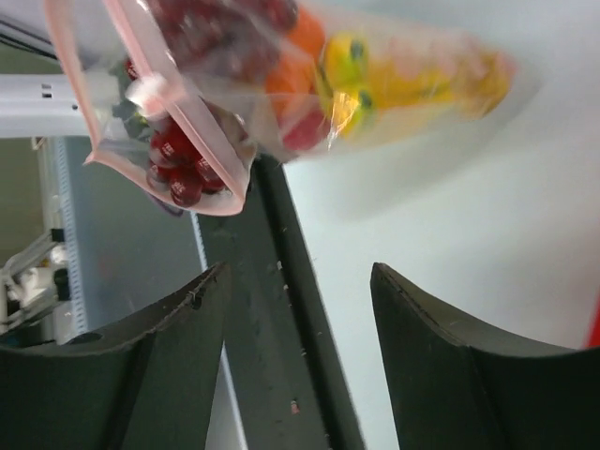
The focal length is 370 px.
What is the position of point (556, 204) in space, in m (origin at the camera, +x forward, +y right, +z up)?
(0.294, 0.205, 0.018)

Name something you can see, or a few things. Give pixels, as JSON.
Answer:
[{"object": "bag", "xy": [375, 76]}]

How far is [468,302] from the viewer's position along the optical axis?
12.82 inches

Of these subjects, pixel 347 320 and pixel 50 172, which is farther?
pixel 50 172

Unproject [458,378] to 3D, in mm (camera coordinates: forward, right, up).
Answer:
(66, 28, -27)

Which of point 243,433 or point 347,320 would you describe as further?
point 243,433

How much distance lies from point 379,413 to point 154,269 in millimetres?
397

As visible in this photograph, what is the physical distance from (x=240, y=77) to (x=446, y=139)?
0.811 ft

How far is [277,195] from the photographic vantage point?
0.461 metres

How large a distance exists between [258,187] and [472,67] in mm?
278

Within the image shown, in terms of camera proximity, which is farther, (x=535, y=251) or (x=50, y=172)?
(x=50, y=172)

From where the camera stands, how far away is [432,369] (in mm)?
79

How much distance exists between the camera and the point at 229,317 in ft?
1.575

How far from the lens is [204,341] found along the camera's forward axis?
109mm

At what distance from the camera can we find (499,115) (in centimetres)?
32.3

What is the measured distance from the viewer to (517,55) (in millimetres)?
319

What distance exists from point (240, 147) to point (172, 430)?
0.121 m

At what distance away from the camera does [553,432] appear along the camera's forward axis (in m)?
0.046
